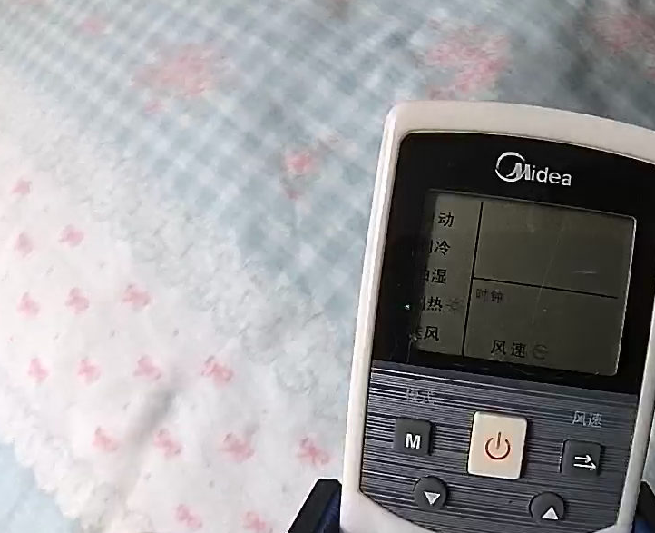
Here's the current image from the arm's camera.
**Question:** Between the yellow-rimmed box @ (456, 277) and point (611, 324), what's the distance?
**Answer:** yellow-rimmed box not found

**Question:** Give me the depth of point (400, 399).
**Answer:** about 0.102 meters

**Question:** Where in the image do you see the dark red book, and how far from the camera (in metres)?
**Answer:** no dark red book in this image

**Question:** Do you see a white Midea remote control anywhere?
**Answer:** yes

